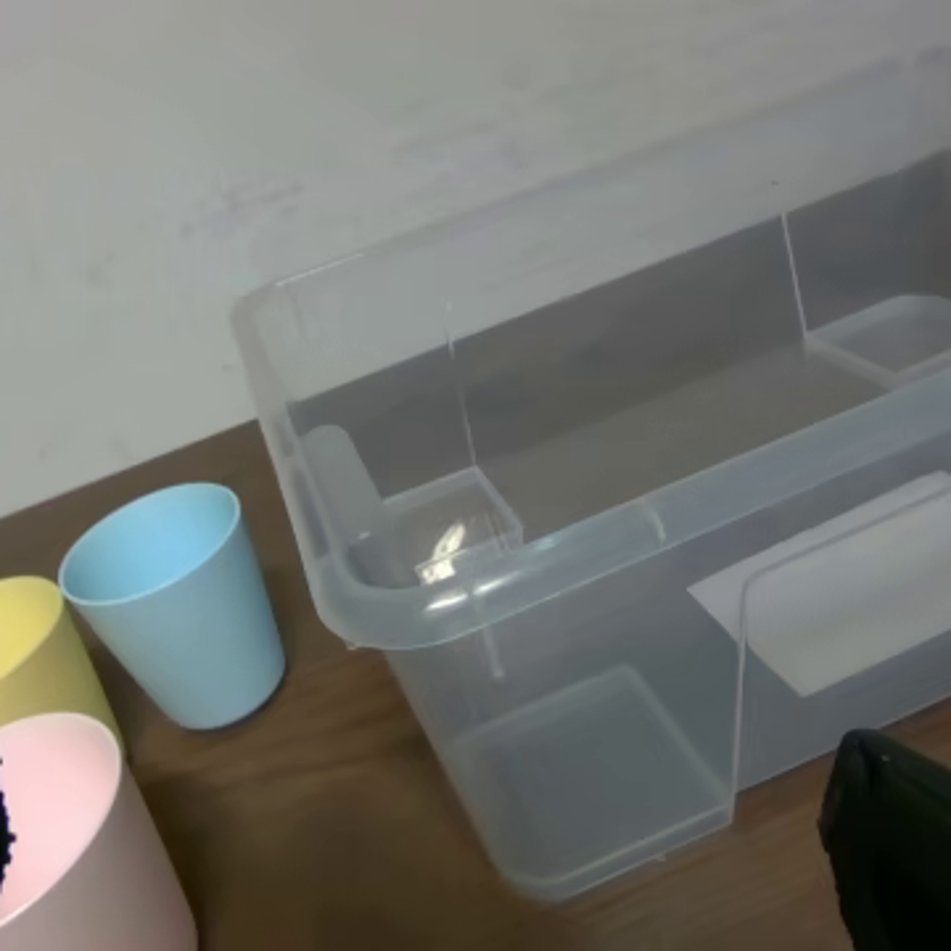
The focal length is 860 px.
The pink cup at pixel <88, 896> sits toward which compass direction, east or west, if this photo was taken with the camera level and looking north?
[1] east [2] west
2
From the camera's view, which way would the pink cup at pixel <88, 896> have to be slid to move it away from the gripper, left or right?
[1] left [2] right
1
